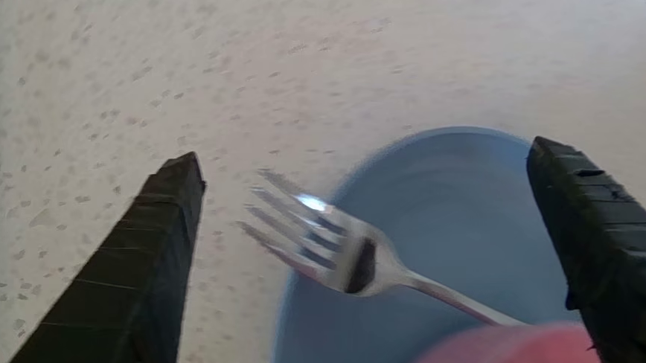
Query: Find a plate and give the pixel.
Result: (457,207)
